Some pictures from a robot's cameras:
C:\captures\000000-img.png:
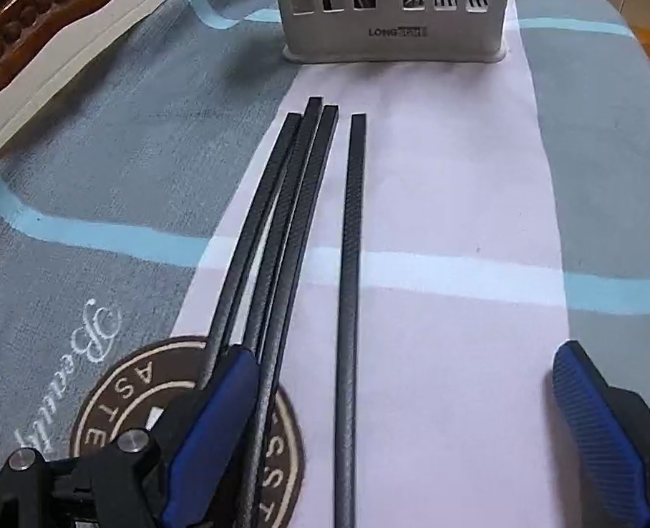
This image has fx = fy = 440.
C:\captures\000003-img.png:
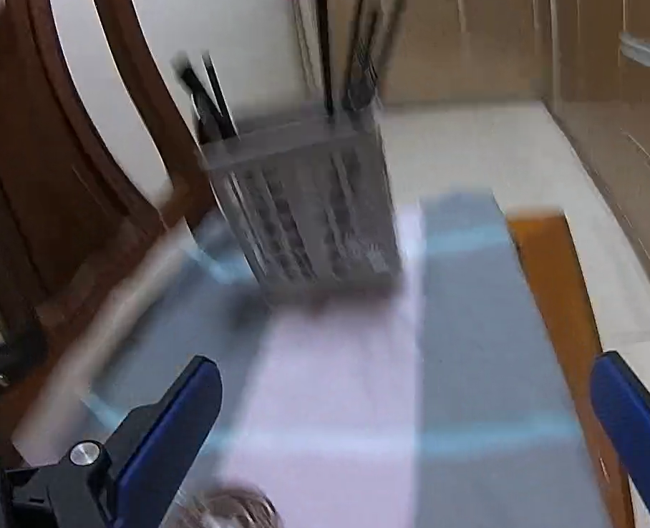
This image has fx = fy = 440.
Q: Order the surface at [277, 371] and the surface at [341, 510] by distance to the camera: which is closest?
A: surface at [341, 510]
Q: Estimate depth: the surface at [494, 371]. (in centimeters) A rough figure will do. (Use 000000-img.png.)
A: 12
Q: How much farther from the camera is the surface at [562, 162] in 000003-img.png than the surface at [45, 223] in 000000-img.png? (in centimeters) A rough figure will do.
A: 120
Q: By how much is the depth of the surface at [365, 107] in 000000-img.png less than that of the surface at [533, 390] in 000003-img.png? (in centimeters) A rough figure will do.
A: 4
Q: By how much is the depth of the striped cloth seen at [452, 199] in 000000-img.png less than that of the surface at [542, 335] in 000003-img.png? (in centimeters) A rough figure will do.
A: 12
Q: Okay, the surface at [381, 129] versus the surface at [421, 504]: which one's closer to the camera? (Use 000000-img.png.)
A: surface at [421, 504]
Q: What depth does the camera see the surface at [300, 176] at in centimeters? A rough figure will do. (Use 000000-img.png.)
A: 18
